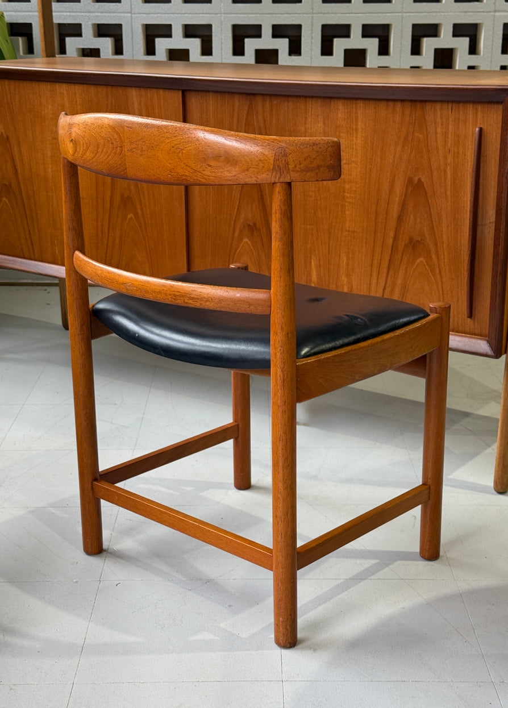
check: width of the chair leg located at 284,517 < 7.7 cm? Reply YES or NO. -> YES
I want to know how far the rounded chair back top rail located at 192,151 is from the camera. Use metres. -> 1.855 m
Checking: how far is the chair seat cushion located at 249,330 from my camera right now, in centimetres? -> 203.2 cm
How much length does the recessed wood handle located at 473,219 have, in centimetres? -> 35.2 cm
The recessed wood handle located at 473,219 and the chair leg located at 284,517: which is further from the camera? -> the recessed wood handle
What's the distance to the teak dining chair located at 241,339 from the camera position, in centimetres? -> 200.2 cm
